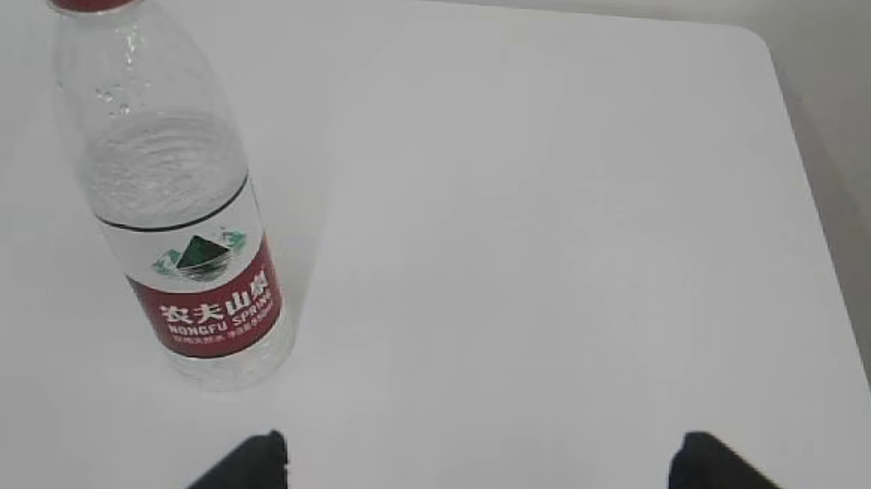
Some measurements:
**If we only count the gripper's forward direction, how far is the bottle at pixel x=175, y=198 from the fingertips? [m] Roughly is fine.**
0.18 m.

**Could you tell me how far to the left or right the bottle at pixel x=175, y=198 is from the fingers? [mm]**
111 mm left.

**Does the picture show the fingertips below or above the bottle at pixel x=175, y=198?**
Below.

